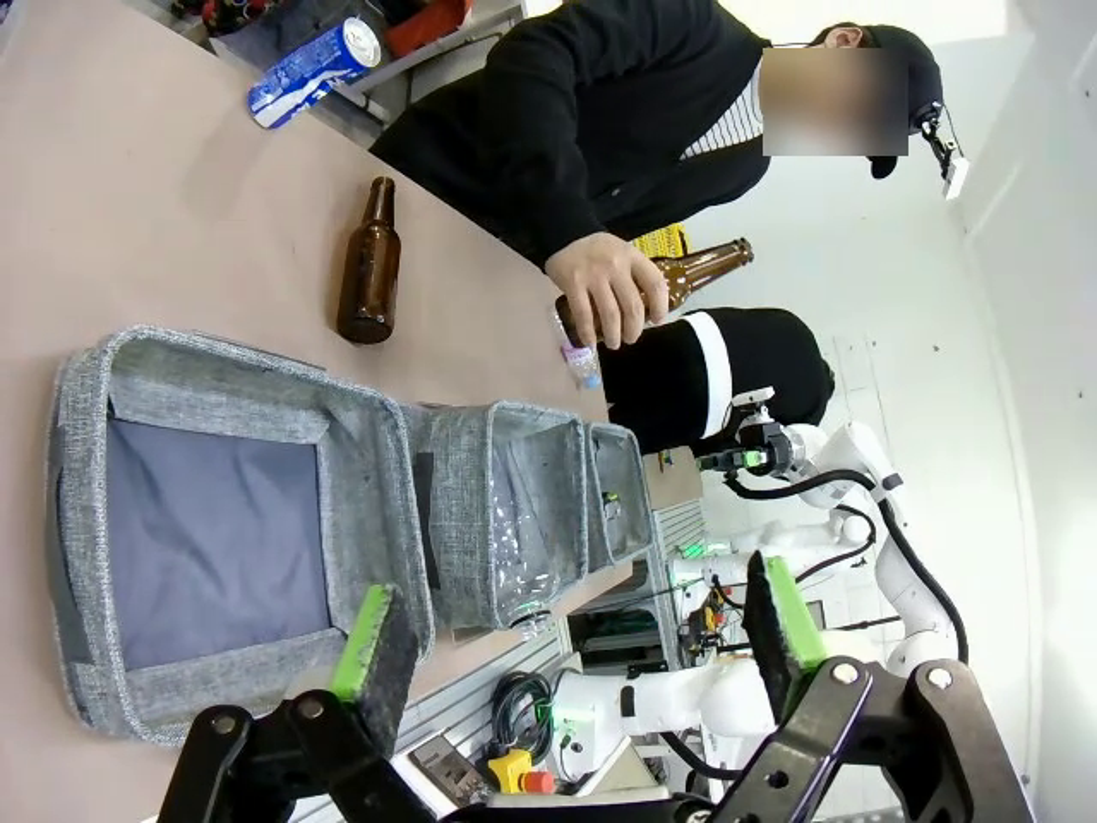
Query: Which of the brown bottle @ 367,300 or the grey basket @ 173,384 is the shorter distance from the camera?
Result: The grey basket.
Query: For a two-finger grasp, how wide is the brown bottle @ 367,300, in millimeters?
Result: 51 mm.
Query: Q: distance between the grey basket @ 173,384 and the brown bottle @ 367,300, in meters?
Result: 0.218 m.
